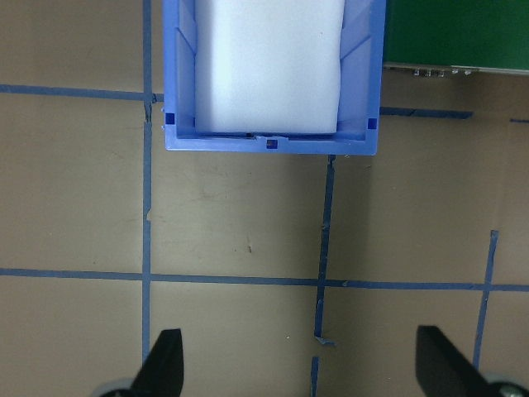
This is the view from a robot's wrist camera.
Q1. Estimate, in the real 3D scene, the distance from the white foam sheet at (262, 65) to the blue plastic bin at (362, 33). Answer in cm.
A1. approximately 12.5 centimeters

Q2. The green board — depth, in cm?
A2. approximately 41.7 centimeters

